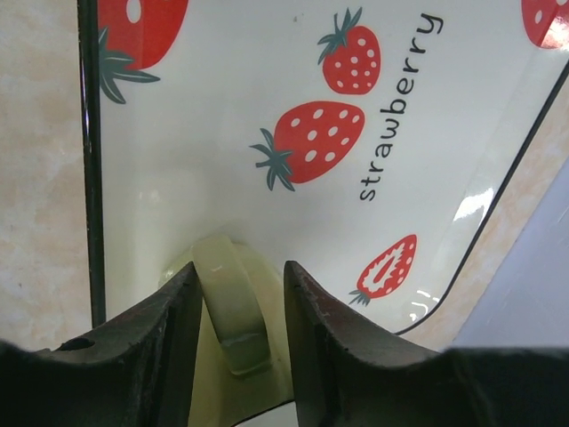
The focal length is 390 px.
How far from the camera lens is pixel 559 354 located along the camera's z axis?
0.036 meters

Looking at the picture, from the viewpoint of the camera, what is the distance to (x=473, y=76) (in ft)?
0.763

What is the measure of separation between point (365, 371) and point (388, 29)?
18.9 cm

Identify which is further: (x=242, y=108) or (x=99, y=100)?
(x=242, y=108)

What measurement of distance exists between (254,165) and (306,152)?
0.099ft

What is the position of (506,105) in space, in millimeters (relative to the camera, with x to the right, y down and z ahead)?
(140, -69, 255)

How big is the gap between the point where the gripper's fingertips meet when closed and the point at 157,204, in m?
0.071

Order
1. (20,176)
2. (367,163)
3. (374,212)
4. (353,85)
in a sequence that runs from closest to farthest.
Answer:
(20,176) → (353,85) → (367,163) → (374,212)

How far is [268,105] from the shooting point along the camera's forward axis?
0.190m

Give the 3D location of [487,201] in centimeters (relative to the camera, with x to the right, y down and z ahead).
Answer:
(14.7, -0.9, 29.1)

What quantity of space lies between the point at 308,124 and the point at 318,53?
35mm

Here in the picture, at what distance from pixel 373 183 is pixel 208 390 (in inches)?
6.40

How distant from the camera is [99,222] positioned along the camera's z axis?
0.572ft

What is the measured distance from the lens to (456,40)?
215mm

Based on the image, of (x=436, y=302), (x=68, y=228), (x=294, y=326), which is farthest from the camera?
(x=436, y=302)

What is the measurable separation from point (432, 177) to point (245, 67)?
0.152 metres

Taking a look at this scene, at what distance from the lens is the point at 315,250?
257mm

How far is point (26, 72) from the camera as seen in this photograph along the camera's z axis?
14.3 centimetres

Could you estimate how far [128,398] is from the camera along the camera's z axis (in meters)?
0.054

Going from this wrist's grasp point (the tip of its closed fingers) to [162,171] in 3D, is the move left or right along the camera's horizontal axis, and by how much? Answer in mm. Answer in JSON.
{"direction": "left", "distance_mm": 44}

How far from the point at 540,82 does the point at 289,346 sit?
0.238m

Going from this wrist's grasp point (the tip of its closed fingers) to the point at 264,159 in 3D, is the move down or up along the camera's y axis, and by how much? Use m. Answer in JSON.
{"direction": "up", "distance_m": 0.050}

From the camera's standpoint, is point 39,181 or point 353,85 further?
point 353,85

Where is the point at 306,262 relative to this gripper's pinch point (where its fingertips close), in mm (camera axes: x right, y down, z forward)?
(30, 12, 112)

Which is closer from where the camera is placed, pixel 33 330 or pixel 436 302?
pixel 33 330

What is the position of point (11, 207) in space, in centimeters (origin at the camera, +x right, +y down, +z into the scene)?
(-12.7, -0.3, 16.7)

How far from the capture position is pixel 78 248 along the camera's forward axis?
19.1 cm
